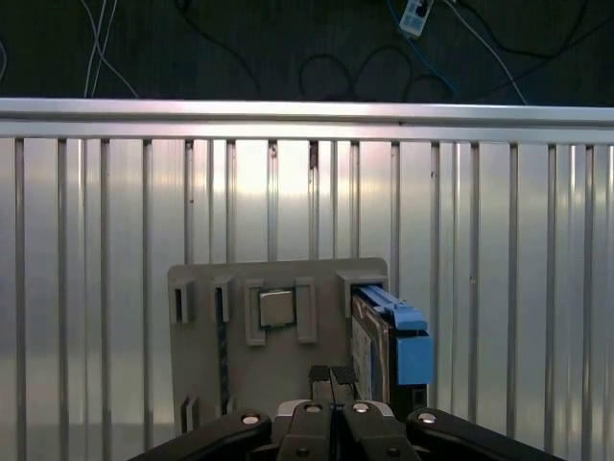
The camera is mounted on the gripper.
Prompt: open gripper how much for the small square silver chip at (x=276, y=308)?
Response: 32 millimeters

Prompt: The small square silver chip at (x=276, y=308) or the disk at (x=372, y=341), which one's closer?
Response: The disk

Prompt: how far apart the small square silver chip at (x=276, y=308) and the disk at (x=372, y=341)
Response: 122 millimeters

